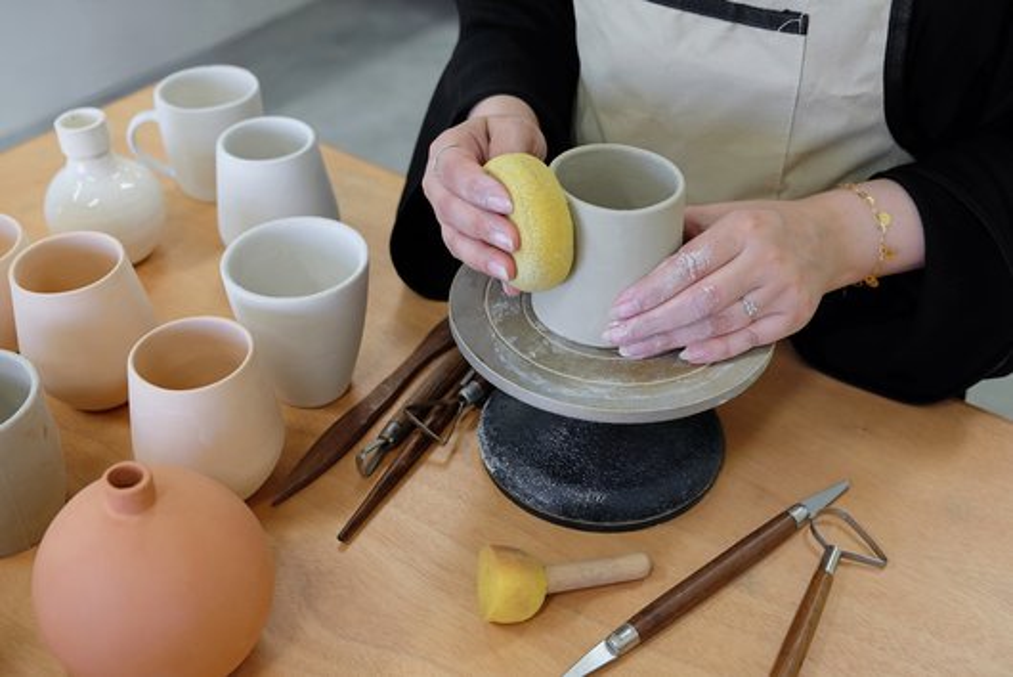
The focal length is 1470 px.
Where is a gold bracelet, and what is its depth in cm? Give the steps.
Location: (880, 226)
Opposite edges: (864, 190), (878, 285)
Span in pixels = √((878 - 864)² + (285 - 190)²) = 96 px
True span ≈ 5.2 cm
Distance from the camera = focal length × true span / span in pixels = 1470 × 5.2 / 96 = 79.6 cm
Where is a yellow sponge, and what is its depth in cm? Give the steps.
Location: (536, 220)
Opposite edges: (520, 153), (551, 287)
Span in pixels = √((551 - 520)² + (287 - 153)²) = 138 px
True span ≈ 6.7 cm
Distance from the camera = focal length × true span / span in pixels = 1470 × 6.7 / 138 = 71.4 cm
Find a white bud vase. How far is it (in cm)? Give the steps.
Location: (104, 188)
Opposite edges: (56, 119), (150, 253)
Span in pixels = √((150 - 56)² + (253 - 119)²) = 164 px
True span ≈ 10.1 cm
Distance from the camera = focal length × true span / span in pixels = 1470 × 10.1 / 164 = 90.5 cm
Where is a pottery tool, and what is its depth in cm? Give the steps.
Location: (425, 431)
Opposite edges: (343, 542), (469, 368)
Span in pixels = √((469 - 343)² + (542 - 368)²) = 215 px
True span ≈ 11.9 cm
Distance from the camera = focal length × true span / span in pixels = 1470 × 11.9 / 215 = 81.4 cm
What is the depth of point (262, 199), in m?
0.895
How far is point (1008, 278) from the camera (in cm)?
78.3
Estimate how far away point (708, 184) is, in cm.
93.1
